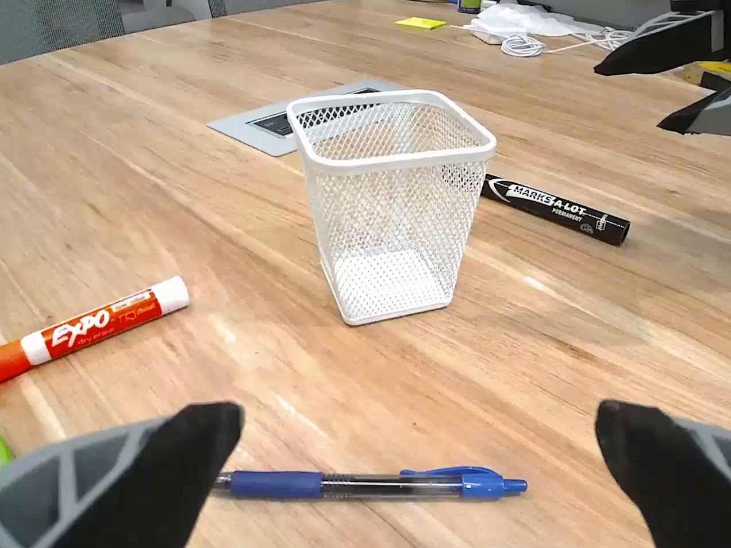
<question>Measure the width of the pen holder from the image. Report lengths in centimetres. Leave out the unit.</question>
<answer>8.9</answer>
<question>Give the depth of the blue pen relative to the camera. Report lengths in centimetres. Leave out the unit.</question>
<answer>23.5</answer>
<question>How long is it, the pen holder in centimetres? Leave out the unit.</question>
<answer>13.5</answer>
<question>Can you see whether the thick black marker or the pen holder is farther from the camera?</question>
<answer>thick black marker</answer>
